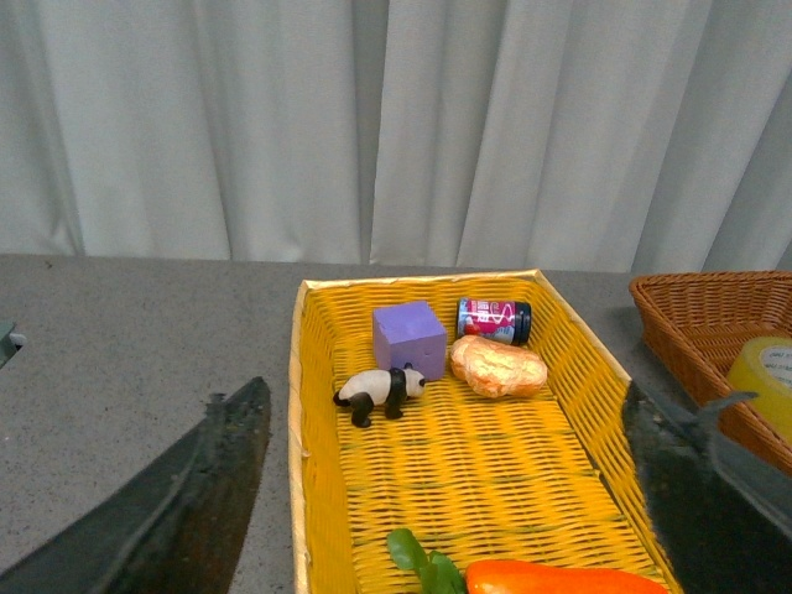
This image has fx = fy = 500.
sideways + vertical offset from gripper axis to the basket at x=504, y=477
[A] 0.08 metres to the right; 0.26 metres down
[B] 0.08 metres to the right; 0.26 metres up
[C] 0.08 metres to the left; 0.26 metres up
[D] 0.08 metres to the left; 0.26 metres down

A

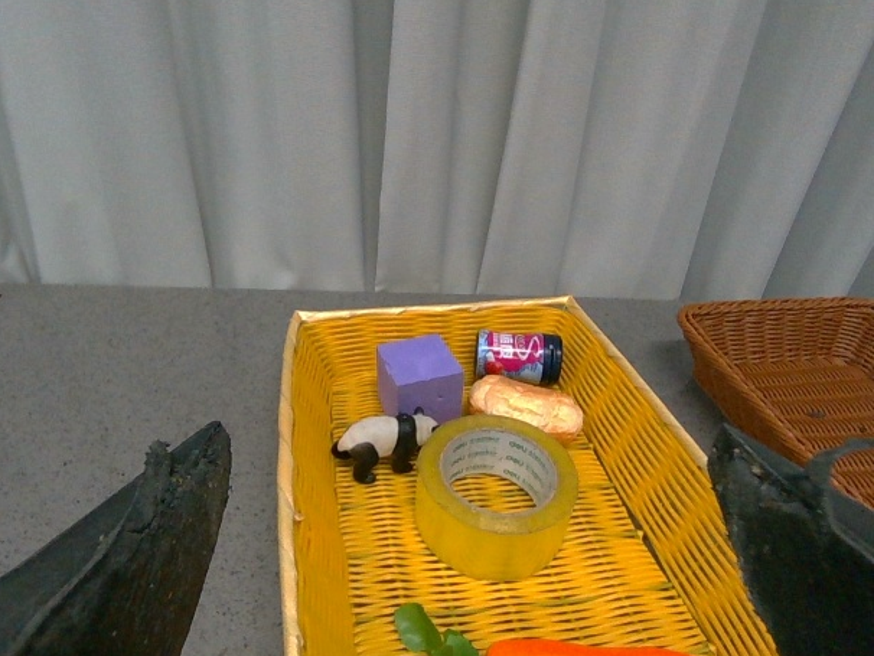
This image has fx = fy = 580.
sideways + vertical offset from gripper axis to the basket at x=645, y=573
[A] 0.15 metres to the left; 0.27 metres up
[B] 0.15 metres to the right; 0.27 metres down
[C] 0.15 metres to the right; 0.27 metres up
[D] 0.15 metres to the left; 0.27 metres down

B

